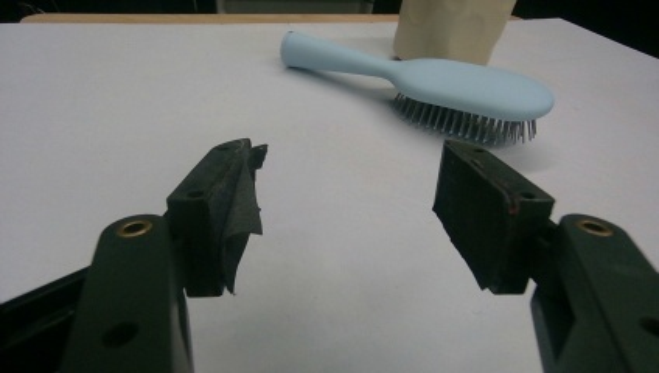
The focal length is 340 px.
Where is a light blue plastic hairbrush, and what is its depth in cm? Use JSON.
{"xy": [479, 103], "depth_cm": 23.6}
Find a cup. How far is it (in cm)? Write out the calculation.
Pixel: (449, 28)
Edge pixels: (397, 32), (501, 32)
Apparent size = 501 - 397 = 104 px
Physical size ≈ 9.7 cm
Depth = focal length × physical size / apparent size = 340 × 9.7 / 104 = 31.7 cm
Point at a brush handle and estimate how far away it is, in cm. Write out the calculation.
Pixel: (311, 53)
Edge pixels: (333, 70), (341, 45)
Apparent size = √((341 - 333)² + (70 - 45)²) = 26 px
Physical size ≈ 2.2 cm
Depth = focal length × physical size / apparent size = 340 × 2.2 / 26 = 28.8 cm
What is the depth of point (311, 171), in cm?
21.2
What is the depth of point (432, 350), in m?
0.14
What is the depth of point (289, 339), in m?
0.13
